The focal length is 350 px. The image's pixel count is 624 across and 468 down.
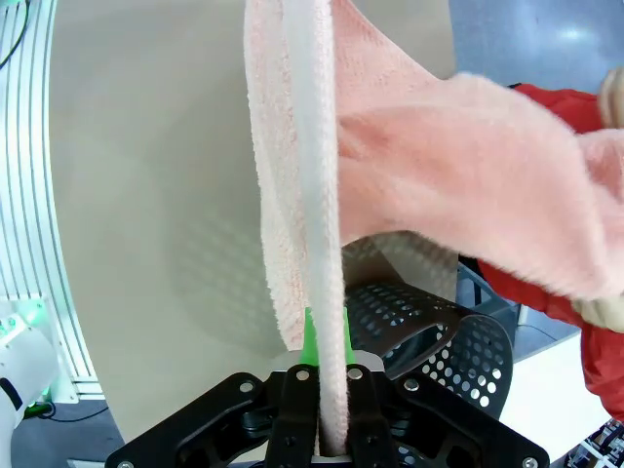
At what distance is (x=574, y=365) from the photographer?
2.392 feet

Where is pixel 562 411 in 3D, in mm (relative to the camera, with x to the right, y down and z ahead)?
(741, 514, 770)

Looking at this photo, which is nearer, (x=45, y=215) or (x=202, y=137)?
(x=202, y=137)

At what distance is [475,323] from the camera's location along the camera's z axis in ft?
1.367

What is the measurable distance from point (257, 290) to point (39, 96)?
0.529 metres

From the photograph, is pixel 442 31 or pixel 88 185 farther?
pixel 442 31

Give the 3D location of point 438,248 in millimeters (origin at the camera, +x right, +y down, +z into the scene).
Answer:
(198, 14, 534)

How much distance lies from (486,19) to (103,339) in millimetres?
1991

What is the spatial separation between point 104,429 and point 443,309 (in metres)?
1.948

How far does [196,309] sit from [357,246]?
244 mm

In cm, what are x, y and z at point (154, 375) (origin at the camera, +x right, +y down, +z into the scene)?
(-24.0, 20.6, 46.8)

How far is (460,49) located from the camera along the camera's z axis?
4.593 ft

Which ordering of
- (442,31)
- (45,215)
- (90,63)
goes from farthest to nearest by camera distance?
(45,215)
(442,31)
(90,63)

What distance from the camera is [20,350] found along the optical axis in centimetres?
46.3

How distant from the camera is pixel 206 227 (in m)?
0.445

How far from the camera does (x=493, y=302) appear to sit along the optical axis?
1.318 m

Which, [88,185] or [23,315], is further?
[23,315]

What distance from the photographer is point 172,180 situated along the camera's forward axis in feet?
1.384

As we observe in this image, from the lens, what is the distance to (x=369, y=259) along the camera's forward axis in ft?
1.668

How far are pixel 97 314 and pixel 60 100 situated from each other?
303 millimetres

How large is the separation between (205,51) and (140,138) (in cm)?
14.0

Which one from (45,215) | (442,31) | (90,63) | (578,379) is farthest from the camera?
(578,379)

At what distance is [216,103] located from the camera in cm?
41.5
